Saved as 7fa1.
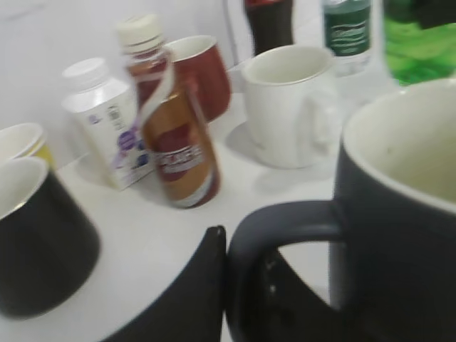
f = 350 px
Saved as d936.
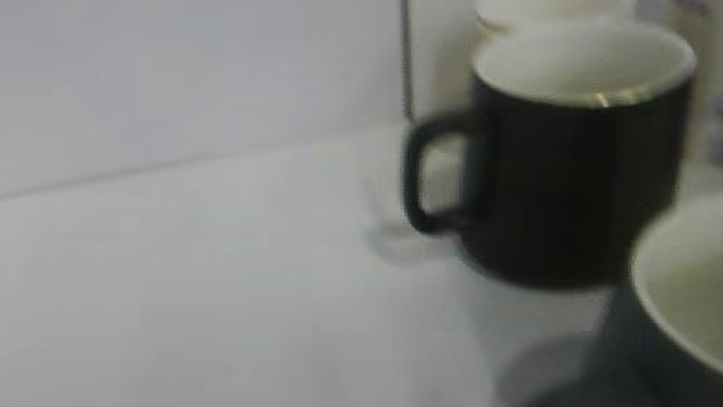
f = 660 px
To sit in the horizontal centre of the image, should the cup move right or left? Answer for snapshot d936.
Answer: left
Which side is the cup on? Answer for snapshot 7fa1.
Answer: left
